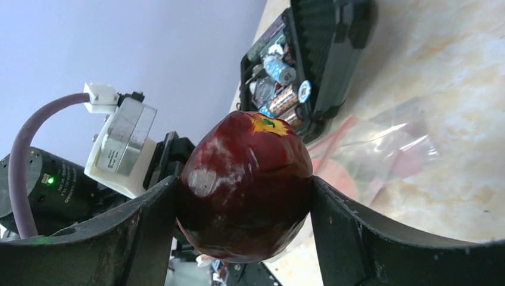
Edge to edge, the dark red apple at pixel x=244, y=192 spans 0.07 m.
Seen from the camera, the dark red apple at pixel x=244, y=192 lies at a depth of 0.11 m.
